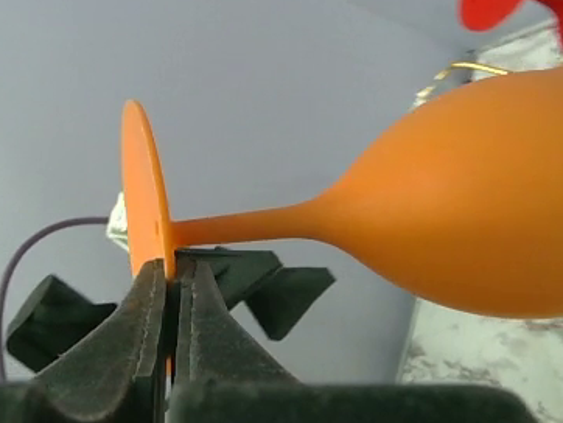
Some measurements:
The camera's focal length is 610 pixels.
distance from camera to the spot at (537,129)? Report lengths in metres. Approx. 0.162 m
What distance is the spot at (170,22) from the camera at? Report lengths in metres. Approx. 0.863 m
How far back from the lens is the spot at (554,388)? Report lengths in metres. Approx. 0.708 m
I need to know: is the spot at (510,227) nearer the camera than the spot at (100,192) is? Yep
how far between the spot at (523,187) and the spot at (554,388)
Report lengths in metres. Approx. 0.631 m
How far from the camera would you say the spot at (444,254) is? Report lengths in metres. Approx. 0.166 m
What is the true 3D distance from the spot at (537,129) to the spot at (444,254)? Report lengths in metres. Approx. 0.039 m
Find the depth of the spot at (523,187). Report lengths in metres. Approx. 0.158 m
